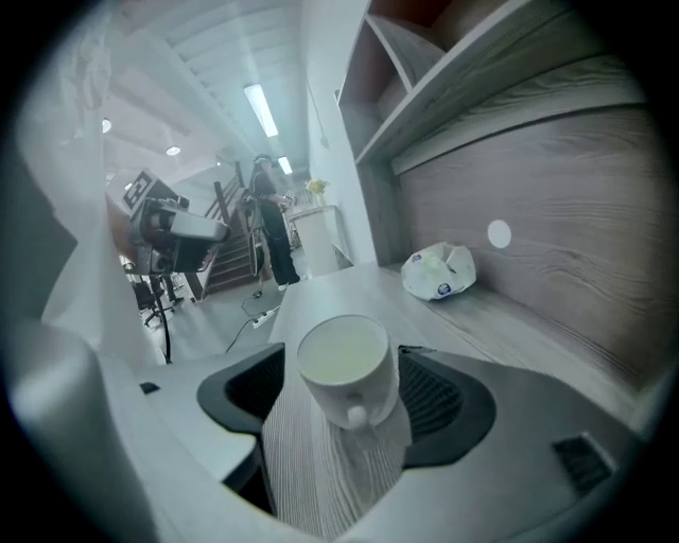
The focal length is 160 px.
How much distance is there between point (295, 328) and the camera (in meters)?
0.326

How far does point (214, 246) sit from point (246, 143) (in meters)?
3.872

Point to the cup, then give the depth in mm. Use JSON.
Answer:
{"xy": [345, 366], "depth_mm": 109}

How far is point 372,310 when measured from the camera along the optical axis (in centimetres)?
32.1

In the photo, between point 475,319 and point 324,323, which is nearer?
point 324,323

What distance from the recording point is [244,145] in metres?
2.572

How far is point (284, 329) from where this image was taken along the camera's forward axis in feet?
1.080

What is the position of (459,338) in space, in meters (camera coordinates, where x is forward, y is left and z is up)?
(0.189, -0.177, -0.102)

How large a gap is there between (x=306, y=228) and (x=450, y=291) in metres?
1.361

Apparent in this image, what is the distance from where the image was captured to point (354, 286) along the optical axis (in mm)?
443

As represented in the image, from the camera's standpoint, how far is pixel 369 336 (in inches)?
5.15

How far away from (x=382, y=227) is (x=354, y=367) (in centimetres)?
46.5

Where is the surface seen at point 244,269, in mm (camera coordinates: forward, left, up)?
(2937, 1883, -25)

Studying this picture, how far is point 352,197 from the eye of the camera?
1112 millimetres

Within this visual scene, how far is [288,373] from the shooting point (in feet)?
0.702

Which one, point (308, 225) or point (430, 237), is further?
point (308, 225)

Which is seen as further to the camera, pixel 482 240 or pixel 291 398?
pixel 482 240

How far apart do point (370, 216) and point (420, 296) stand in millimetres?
296
